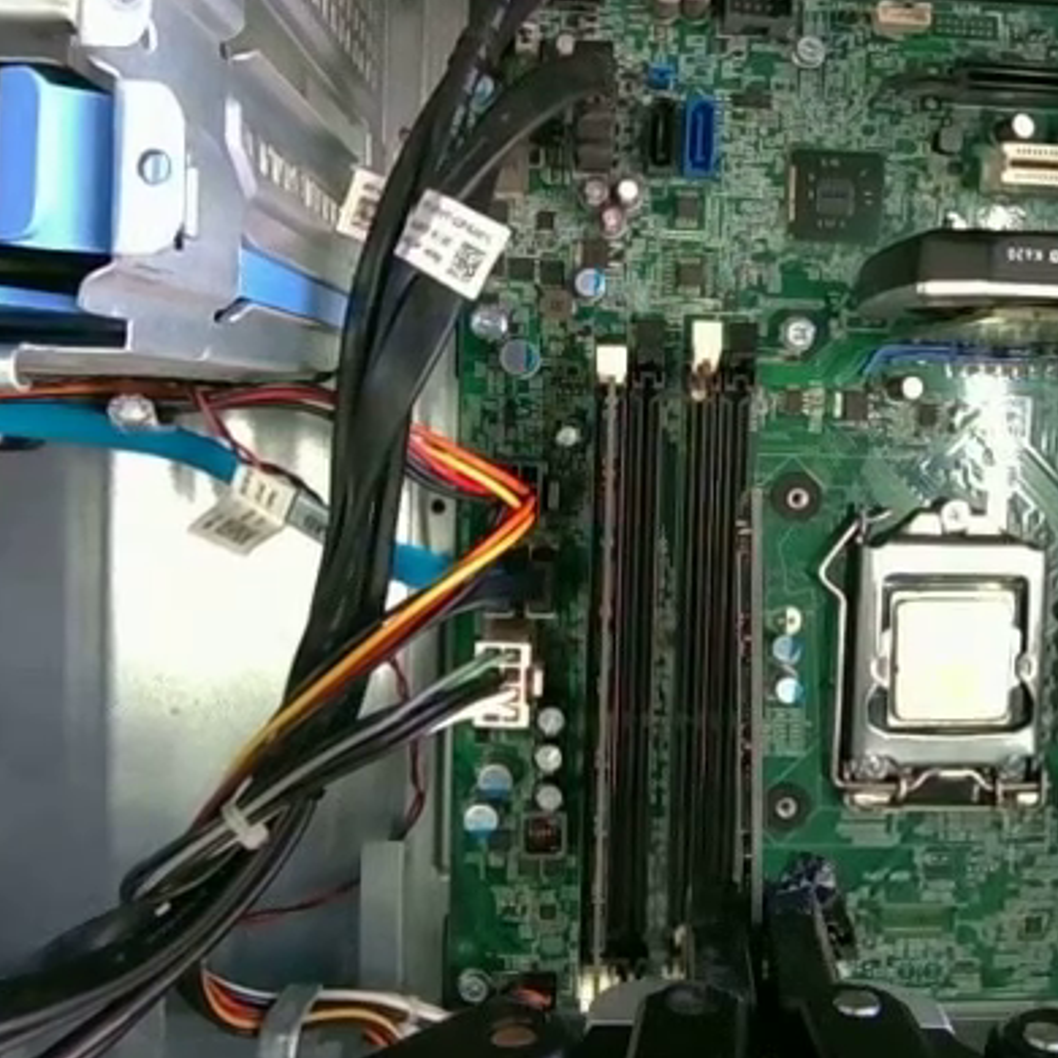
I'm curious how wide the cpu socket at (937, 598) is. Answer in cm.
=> 4.9 centimetres
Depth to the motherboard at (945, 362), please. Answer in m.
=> 0.257 metres
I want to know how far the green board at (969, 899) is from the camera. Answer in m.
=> 0.264 metres
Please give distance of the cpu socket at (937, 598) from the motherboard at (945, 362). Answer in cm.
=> 5.6 centimetres
